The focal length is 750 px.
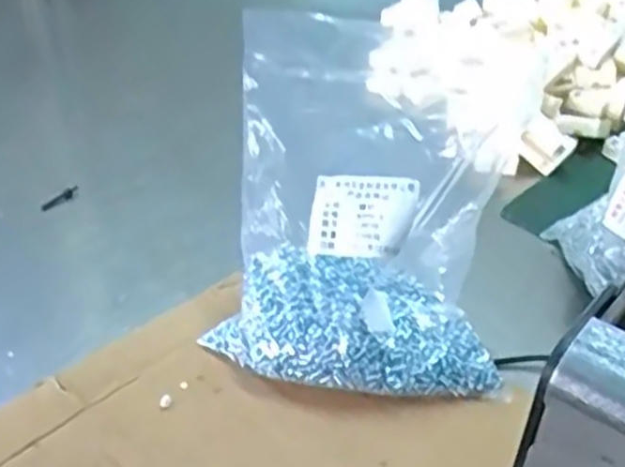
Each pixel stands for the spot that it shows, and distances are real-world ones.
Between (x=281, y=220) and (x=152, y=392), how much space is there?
10.3 cm

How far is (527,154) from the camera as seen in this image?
523 mm

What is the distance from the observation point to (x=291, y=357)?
0.354 metres

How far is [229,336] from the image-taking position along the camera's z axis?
380mm

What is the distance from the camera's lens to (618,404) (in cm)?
18.5

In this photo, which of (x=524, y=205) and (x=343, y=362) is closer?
(x=343, y=362)

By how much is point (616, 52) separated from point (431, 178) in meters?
0.279

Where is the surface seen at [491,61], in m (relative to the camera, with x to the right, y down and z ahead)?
(0.137, -0.132, 0.582)

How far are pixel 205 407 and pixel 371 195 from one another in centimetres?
12.8

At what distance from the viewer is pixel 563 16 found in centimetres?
60.7

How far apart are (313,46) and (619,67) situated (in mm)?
297

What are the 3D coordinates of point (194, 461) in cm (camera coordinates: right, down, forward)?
(-5.2, 10.1, 33.1)

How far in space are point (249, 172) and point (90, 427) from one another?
146 mm

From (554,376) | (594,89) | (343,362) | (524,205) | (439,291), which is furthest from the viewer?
(594,89)

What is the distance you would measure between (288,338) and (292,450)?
0.052 meters

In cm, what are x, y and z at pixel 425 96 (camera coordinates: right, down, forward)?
(9.3, -11.3, 62.1)

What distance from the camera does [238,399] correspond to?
363 mm

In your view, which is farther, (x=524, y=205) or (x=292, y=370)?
(x=524, y=205)

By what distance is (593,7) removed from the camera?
607mm

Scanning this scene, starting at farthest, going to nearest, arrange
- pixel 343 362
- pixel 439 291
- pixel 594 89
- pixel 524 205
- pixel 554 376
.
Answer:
pixel 594 89 > pixel 524 205 > pixel 439 291 > pixel 343 362 > pixel 554 376

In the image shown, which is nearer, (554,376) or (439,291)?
(554,376)

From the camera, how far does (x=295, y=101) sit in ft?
1.277

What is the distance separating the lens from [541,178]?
52.2 cm
